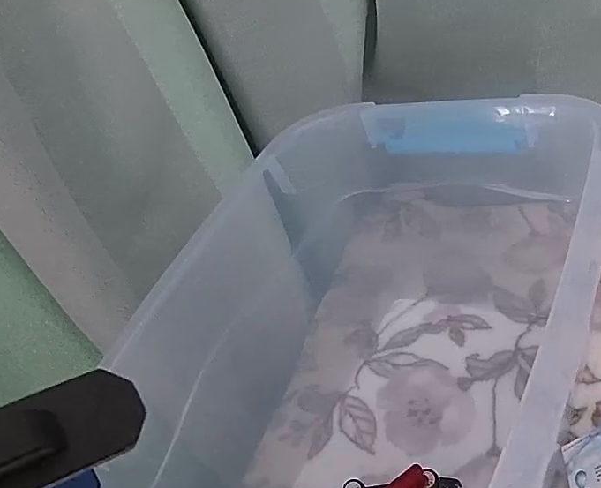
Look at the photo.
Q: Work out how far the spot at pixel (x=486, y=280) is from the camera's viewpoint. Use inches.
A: 15.1 inches
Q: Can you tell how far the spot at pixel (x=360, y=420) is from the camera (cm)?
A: 35.1 centimetres
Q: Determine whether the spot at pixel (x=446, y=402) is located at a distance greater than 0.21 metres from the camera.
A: Yes
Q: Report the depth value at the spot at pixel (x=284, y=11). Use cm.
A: 34.4 centimetres
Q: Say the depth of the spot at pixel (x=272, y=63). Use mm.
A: 367 millimetres
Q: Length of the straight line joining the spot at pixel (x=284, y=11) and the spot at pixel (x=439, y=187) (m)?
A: 0.157 metres
